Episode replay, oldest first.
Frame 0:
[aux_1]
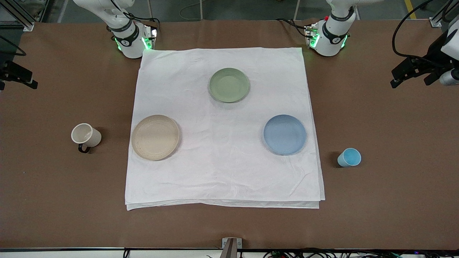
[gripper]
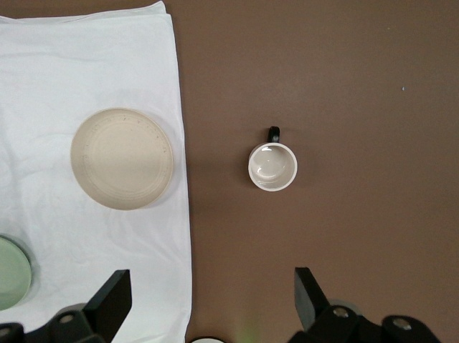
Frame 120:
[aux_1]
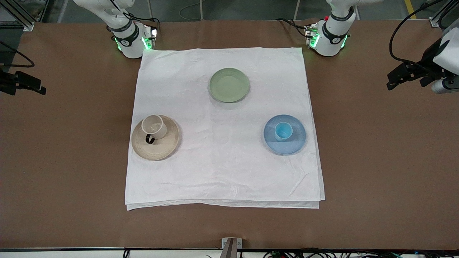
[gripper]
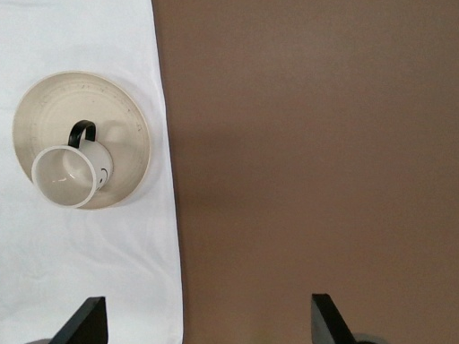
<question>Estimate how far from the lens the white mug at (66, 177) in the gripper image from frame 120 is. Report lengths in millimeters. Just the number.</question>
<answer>596</answer>
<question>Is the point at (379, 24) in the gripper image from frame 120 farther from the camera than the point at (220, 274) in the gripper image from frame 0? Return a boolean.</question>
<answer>false</answer>
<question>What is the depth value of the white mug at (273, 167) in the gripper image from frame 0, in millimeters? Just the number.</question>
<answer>623</answer>
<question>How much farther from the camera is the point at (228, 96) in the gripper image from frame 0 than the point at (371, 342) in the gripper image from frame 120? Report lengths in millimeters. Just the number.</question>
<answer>498</answer>
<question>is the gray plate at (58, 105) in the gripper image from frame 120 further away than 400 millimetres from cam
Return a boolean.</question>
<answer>true</answer>
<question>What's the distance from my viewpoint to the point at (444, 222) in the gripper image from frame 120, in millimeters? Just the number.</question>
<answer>596</answer>
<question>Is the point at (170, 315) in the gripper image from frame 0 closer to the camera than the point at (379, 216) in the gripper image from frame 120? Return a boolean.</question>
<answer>false</answer>
